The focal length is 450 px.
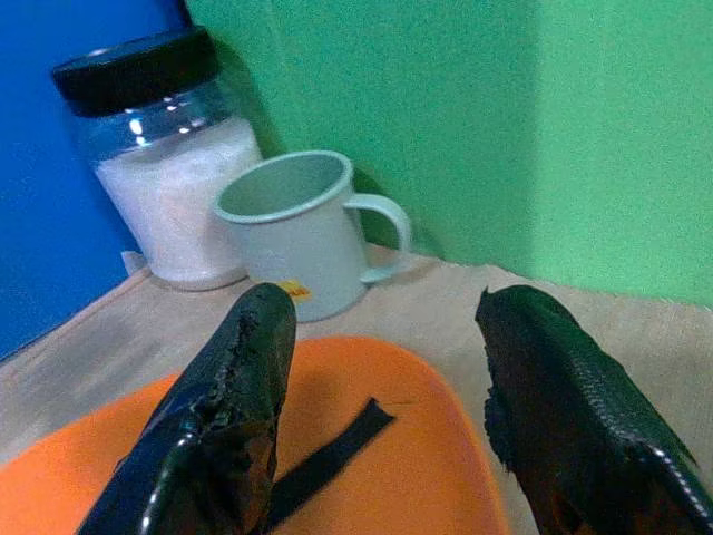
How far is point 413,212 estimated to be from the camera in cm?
29.4

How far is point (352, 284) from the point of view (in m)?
0.271

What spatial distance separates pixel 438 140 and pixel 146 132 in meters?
0.178

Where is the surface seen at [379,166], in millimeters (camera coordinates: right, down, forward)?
(14, -61, 290)

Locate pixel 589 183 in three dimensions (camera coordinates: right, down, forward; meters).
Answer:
(0.112, -0.038, 0.217)

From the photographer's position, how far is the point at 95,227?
0.343m

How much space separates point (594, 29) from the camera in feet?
0.592

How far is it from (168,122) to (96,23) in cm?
10.5

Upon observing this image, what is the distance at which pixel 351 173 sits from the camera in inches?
9.88

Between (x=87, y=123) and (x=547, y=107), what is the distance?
27.7 centimetres

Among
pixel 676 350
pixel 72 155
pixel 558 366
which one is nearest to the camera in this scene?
pixel 558 366

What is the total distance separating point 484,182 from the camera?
0.251 m

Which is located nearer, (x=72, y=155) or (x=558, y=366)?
(x=558, y=366)

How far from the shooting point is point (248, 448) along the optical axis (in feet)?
0.218

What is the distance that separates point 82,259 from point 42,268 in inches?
1.03

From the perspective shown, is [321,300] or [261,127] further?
[261,127]

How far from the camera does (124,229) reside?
14.11 inches

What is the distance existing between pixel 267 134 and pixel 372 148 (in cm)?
9.2

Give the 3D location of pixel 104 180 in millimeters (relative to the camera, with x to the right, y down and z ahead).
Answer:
(-171, -56, 305)

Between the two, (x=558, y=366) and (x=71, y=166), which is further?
(x=71, y=166)

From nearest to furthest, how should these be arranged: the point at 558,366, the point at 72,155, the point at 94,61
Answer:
the point at 558,366 → the point at 94,61 → the point at 72,155

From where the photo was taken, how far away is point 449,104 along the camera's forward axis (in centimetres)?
23.6

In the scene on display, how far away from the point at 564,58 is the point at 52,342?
366 mm
